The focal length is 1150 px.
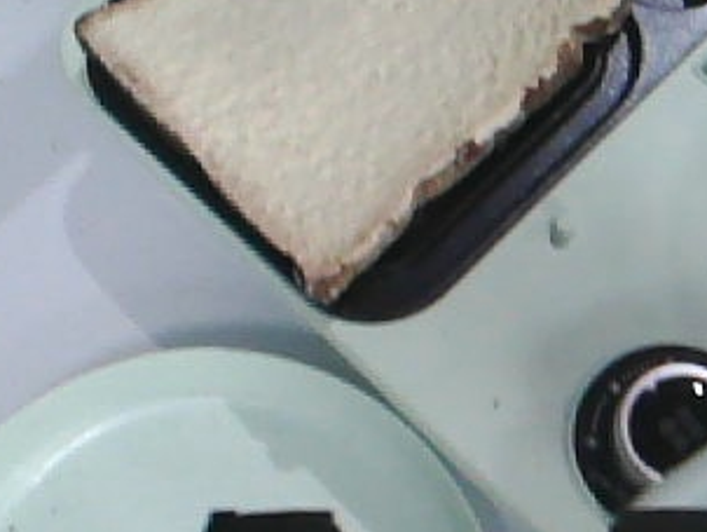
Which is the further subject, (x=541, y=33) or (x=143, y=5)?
(x=143, y=5)

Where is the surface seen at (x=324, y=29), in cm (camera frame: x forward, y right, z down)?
(32.3, -0.8, -6.5)

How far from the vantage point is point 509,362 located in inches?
11.95

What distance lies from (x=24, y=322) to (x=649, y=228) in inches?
8.14

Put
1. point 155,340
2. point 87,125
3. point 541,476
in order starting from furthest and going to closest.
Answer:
1. point 87,125
2. point 155,340
3. point 541,476

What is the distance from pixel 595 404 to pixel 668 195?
62mm

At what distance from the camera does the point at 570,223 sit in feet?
1.022

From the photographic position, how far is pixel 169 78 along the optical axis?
12.74 inches

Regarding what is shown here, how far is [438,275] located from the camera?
1.029ft

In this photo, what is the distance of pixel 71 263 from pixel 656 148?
0.196 meters

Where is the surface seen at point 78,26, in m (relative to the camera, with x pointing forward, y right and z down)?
(0.342, -0.079, -0.069)

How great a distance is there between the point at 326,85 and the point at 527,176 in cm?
6.1

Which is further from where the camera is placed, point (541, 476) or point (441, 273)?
point (441, 273)

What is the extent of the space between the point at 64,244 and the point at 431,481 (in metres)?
0.150

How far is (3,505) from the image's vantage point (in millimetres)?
367

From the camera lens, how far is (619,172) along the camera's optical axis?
316mm

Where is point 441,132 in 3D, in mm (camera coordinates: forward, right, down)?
(309, 24, -36)

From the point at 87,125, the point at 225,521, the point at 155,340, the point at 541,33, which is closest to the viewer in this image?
the point at 225,521

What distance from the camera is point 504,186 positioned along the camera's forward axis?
320 millimetres

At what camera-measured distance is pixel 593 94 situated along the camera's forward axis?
1.064ft

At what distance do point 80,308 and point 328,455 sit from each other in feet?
0.323

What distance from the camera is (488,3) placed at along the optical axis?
317mm

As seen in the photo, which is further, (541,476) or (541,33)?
(541,33)
